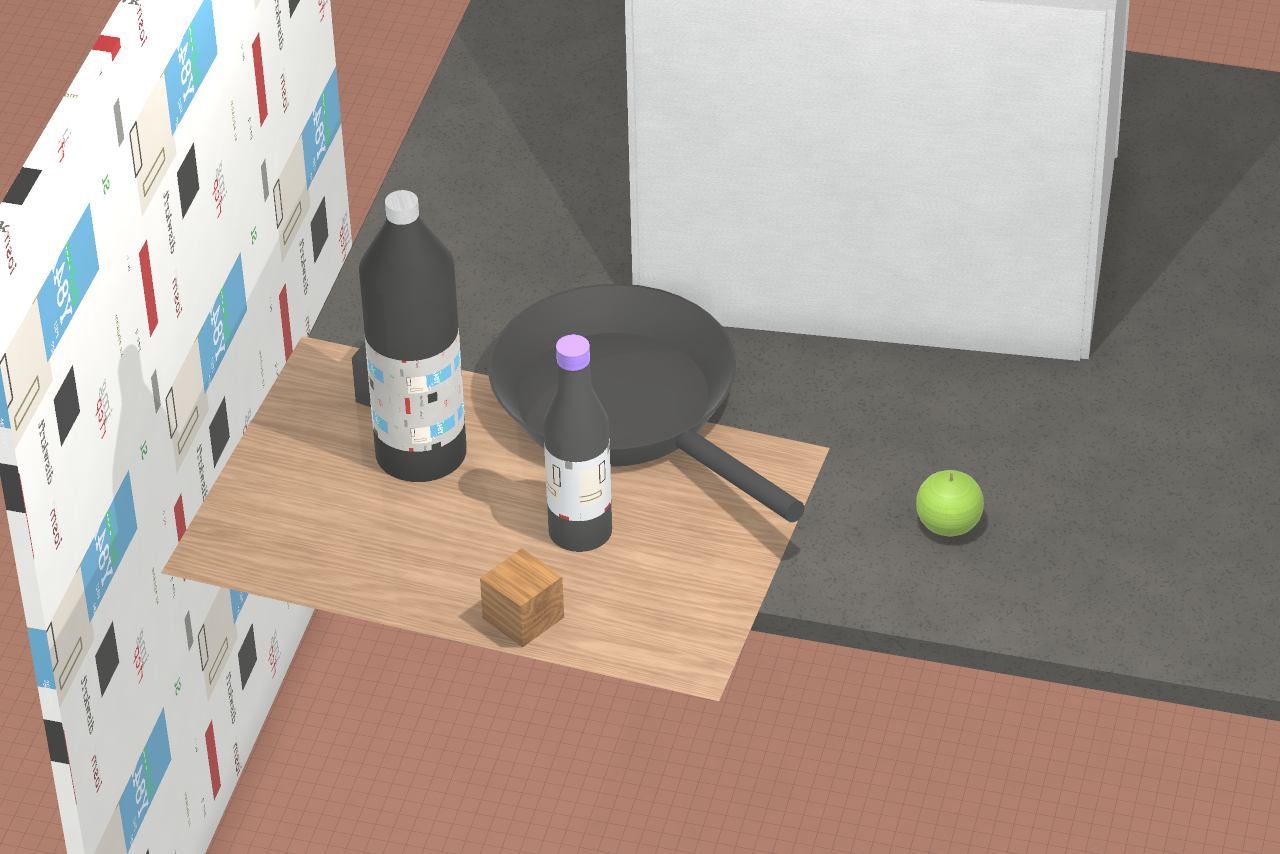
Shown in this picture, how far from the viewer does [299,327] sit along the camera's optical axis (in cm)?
459.6

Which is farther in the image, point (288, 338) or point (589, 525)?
point (288, 338)

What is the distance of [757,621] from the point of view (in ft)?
12.007

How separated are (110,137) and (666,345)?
0.580 m

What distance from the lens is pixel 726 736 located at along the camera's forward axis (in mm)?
4680

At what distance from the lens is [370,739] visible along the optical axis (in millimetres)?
4688

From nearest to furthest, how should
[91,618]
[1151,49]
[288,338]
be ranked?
[91,618] < [288,338] < [1151,49]

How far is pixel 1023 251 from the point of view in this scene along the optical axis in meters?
3.811

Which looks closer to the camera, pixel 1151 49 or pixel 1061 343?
pixel 1061 343

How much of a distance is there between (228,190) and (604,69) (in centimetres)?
42.3

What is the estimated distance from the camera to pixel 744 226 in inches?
151.54

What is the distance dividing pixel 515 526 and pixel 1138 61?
3.133 feet

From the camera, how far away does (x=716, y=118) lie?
12.350ft

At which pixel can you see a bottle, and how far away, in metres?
(577, 454), 3.626 metres

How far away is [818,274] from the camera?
3.875 m

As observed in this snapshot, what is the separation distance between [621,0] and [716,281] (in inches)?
21.73

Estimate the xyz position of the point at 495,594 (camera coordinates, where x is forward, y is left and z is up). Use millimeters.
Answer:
(3607, 131, -152)

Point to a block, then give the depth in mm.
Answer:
[522, 597], 3593 mm

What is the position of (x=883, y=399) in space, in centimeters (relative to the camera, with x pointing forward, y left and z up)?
(385.7, -23.7, 2.7)
